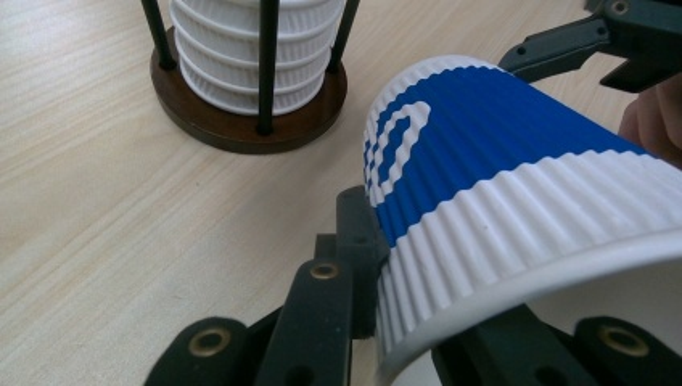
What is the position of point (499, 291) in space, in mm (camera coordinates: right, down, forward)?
(26, 16, 56)

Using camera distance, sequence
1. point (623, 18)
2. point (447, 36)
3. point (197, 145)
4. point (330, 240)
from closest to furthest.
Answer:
point (330, 240), point (623, 18), point (197, 145), point (447, 36)

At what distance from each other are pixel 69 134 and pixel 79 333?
0.094 meters

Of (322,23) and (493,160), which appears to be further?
(322,23)

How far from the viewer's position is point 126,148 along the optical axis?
167 millimetres

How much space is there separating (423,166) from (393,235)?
0.058 feet

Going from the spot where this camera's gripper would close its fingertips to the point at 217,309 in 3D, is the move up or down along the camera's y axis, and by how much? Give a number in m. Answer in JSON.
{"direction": "down", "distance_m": 0.040}

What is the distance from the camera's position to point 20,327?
12.3cm

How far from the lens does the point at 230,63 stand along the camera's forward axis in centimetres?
15.1

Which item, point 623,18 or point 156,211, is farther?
point 156,211

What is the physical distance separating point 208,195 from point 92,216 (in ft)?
0.156

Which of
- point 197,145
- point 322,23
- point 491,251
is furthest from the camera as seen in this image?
point 197,145

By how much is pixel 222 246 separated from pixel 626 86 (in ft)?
0.640

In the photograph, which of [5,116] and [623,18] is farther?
[5,116]

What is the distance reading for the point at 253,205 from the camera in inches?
6.60

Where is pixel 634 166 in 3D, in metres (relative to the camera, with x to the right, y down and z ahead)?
(0.052, -0.005, 0.061)

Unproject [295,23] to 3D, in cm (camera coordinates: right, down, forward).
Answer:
(-1.9, -6.9, 14.0)

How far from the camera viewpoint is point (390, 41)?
25.9 cm

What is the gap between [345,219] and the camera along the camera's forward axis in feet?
0.288

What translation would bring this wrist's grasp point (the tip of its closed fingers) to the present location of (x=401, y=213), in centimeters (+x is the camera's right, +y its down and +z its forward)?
(0.4, -0.3, -3.2)

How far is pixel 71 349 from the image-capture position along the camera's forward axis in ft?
0.405

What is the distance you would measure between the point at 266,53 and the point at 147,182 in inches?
3.25

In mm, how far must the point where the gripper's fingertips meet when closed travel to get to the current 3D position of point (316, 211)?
64

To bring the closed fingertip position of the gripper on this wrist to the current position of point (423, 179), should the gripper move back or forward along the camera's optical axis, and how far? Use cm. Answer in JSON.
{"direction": "back", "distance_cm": 3.3}

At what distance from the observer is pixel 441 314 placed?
0.061 m

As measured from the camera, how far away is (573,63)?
128 millimetres
